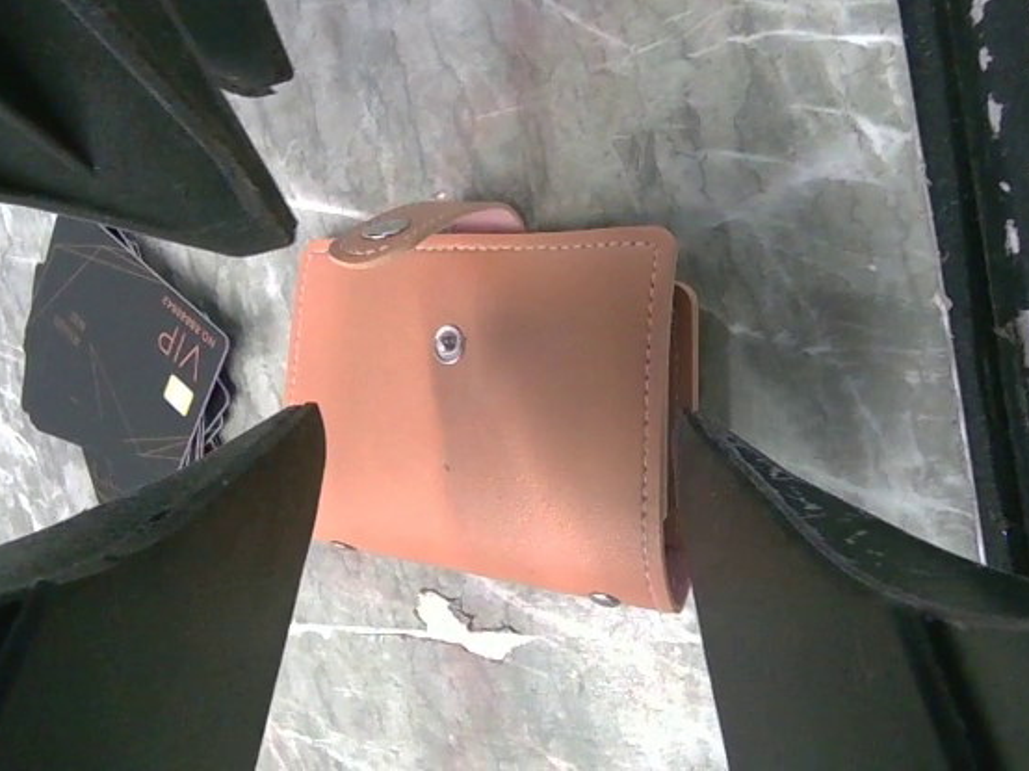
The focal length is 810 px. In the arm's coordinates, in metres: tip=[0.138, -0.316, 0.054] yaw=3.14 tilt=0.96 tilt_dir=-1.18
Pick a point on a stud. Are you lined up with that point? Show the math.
Stud: pixel (446, 346)
Spot straight below the gripper: (547, 411)
Offset right in the image ~ -0.025 m
Offset up in the image ~ 0.013 m
Image right, in the arm's axes = (cos(yaw), sin(yaw)) = (cos(3.14), sin(3.14)) = (-1.000, 0.002)
Image up, in the arm's axes = (-sin(yaw), cos(yaw)) = (-0.002, -1.000)
Move = offset right * image right + offset up * image up = -0.025 * (-1.000, 0.002) + 0.013 * (-0.002, -1.000) = (0.025, -0.013) m
New position = tip + move = (0.138, -0.316) + (0.025, -0.013) = (0.163, -0.329) m
Distance to move = sqrt(0.025**2 + (-0.013)**2) = 0.028 m
Lined up (within 0.02 m)? 0.028 >= 0.02, so no
